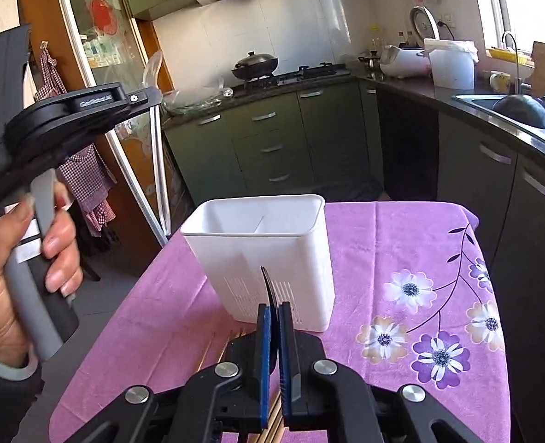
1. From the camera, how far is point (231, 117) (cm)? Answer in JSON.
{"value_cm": 168.8}
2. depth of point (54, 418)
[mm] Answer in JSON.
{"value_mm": 260}
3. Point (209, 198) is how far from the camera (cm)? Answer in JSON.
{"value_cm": 201.3}
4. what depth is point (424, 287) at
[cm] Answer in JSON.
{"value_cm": 33.4}
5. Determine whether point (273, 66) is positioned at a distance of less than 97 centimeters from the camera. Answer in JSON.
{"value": false}
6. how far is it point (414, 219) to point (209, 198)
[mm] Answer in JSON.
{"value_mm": 1718}
